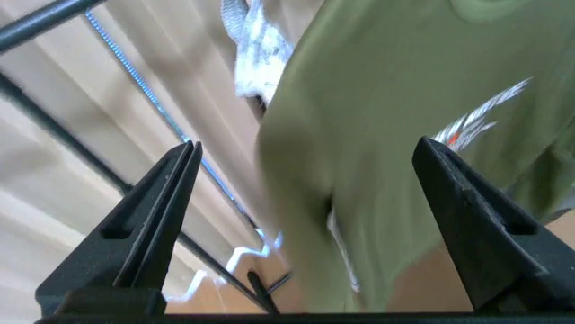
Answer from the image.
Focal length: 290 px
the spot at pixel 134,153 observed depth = 760 mm.
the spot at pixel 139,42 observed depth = 595 mm.
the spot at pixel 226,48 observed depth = 687 mm.
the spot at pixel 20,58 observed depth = 519 mm.
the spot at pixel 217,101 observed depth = 786 mm.
